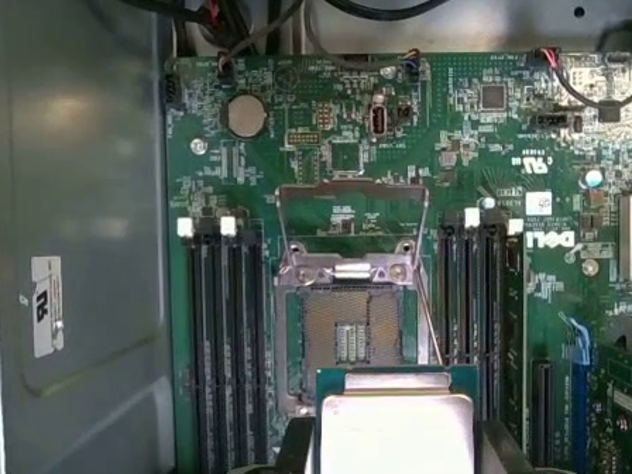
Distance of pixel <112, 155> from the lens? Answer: Approximately 230 mm
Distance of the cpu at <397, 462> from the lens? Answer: Approximately 132 mm
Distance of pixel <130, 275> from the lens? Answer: Approximately 245 mm
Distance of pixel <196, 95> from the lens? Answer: Approximately 286 mm
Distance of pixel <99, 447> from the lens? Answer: Approximately 209 mm
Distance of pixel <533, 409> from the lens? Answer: Approximately 269 mm
